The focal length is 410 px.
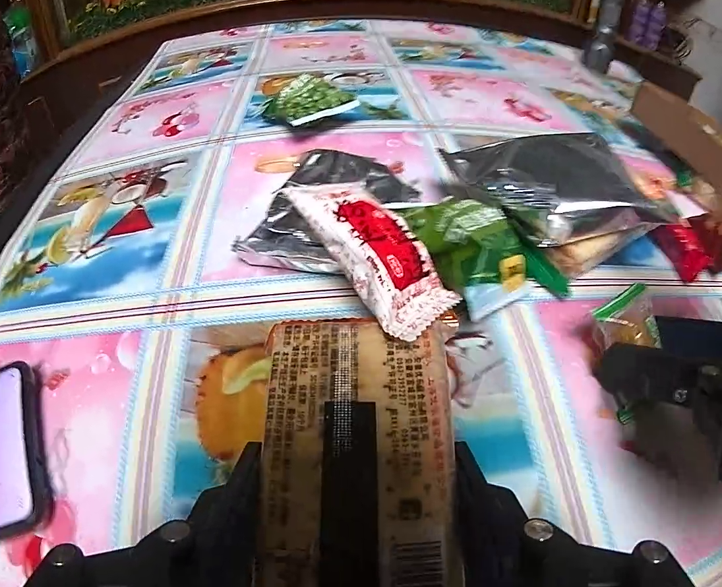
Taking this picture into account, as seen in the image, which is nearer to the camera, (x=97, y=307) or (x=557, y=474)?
(x=557, y=474)

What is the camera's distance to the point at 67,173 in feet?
0.841

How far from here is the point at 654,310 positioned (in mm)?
169

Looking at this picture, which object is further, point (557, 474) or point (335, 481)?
point (557, 474)

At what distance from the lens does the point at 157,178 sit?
236 mm

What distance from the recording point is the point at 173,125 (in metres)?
0.290

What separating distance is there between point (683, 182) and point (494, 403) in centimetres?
28.6

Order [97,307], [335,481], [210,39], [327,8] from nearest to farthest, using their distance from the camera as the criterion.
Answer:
1. [335,481]
2. [97,307]
3. [210,39]
4. [327,8]

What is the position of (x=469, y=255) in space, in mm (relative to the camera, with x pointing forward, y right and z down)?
(154, 42, -15)

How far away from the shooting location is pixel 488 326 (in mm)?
159

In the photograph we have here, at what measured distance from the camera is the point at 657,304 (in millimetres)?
172

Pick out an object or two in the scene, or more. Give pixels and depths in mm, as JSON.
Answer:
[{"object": "red-and-white packet", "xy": [380, 252], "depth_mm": 135}, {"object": "long brown snack pack", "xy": [354, 450], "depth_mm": 104}, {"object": "green pea packet", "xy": [311, 101], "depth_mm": 247}]

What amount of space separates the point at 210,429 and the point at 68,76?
140.1 centimetres

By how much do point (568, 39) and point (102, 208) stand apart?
5.242 ft

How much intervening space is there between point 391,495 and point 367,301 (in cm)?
6.6

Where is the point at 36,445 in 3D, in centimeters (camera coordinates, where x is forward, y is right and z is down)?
(11.3, -12.9, 5.5)

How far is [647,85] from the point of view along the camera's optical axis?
269 millimetres

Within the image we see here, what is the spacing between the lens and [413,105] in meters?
0.302
